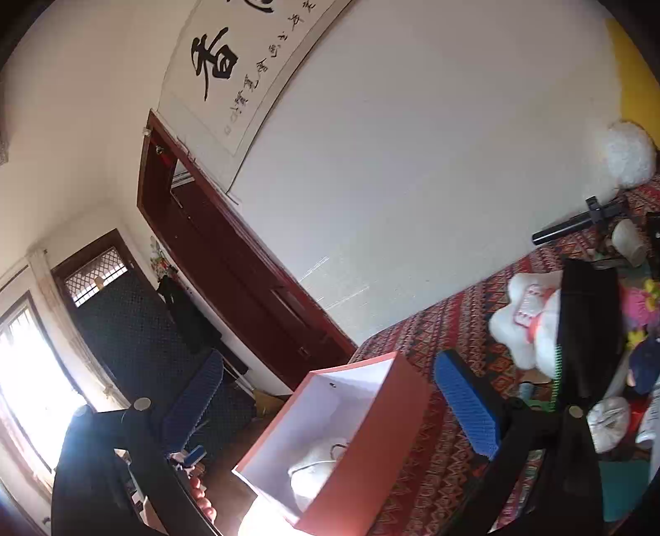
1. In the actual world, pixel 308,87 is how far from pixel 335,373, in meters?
0.811
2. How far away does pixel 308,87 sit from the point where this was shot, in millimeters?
645
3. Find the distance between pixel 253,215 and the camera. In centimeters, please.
102.7
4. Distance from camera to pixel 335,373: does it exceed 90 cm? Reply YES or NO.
NO.
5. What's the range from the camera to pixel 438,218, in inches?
26.7
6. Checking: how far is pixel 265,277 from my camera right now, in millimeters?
2004
